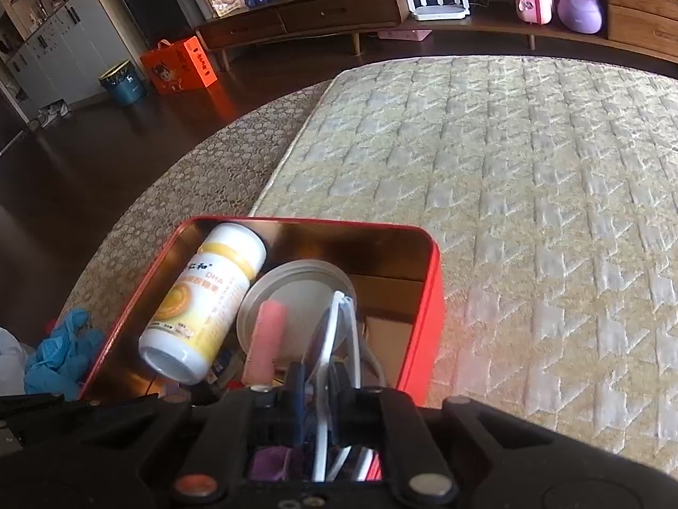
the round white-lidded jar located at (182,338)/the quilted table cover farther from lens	the quilted table cover
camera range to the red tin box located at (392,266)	23.8 centimeters
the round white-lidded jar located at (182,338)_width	4.2 centimeters
